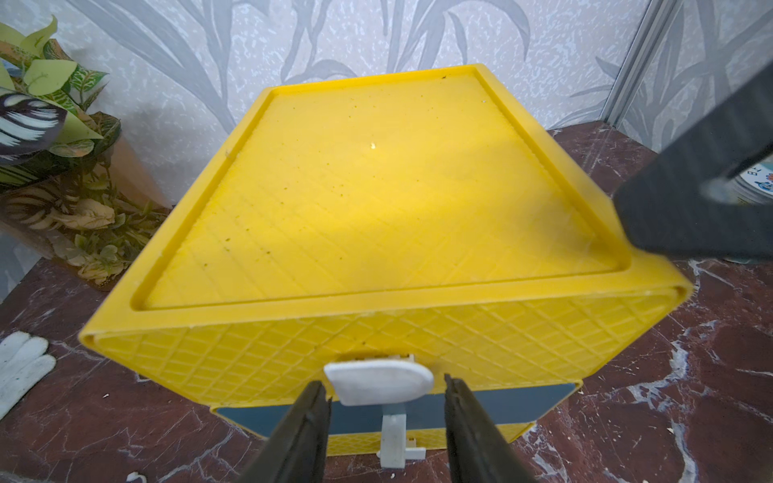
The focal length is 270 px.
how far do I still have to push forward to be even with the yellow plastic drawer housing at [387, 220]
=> Something like 4.0 cm.
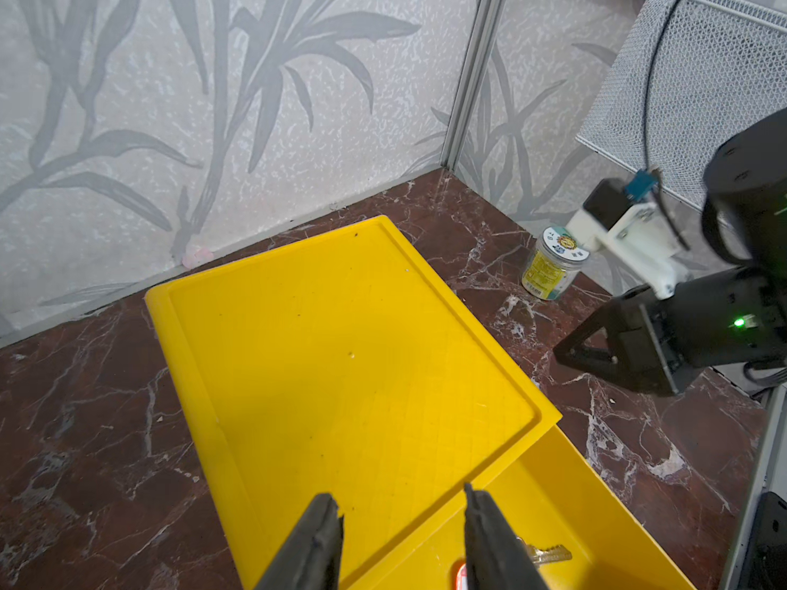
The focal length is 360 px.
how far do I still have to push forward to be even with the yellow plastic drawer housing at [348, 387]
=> Something like 10.8 cm.
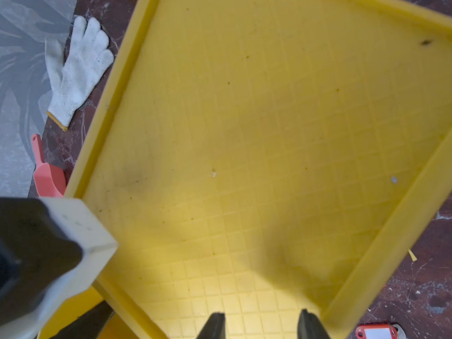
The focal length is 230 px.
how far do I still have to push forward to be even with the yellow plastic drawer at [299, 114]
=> Something like 4.8 cm.
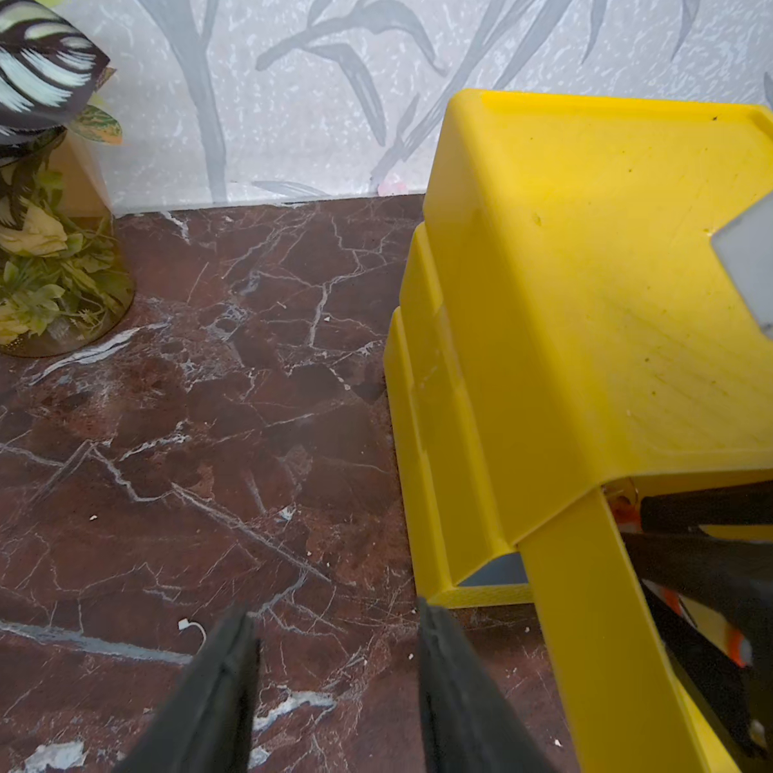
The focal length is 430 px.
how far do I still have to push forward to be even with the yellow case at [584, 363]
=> Something like 6.3 cm.
